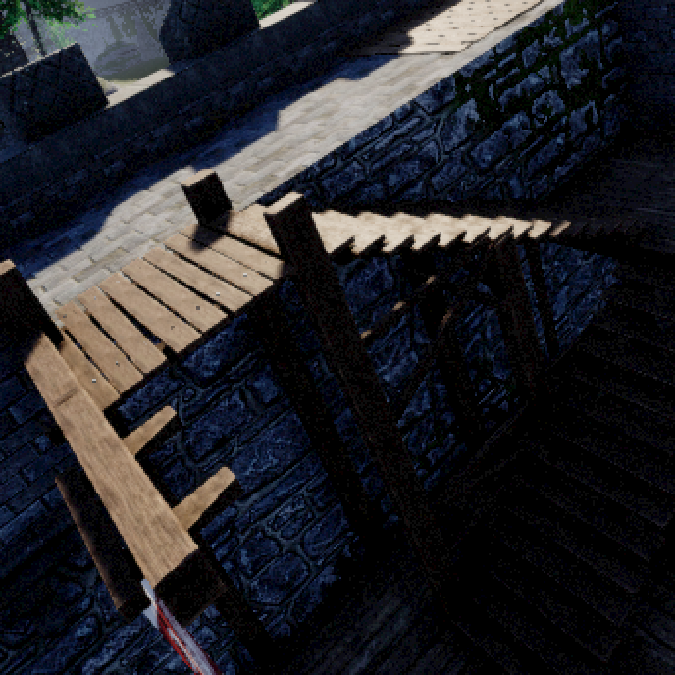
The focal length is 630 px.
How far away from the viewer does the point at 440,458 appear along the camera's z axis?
10.7m

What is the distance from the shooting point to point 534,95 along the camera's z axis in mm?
9267

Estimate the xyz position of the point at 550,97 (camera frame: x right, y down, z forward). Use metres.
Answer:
(3.34, -3.81, 9.51)

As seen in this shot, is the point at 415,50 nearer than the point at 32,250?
No

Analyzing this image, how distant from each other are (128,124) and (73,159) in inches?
38.9

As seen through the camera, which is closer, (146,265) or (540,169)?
(146,265)

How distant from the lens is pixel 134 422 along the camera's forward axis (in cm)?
702

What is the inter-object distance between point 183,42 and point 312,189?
444cm

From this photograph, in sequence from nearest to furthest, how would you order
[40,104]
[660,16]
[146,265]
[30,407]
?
[30,407] < [146,265] < [40,104] < [660,16]

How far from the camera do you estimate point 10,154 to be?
853cm

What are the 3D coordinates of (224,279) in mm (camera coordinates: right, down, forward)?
(-1006, -547, 5511)

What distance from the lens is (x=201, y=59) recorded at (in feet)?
31.1

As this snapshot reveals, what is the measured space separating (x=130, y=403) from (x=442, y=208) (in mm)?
4336

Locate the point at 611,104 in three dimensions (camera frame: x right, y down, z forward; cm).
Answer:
(473, -407, 1055)

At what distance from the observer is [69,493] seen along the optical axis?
4.05 meters

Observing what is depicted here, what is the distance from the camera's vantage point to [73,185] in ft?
29.4

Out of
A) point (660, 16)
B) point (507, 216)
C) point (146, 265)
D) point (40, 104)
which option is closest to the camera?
point (146, 265)

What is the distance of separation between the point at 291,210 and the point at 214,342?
2637mm

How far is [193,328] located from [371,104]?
4741 mm

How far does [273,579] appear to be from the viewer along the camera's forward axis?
9.21 metres

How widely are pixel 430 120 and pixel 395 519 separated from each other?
6.14 meters

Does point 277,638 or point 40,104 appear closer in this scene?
point 40,104

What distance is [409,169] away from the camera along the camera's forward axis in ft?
27.0
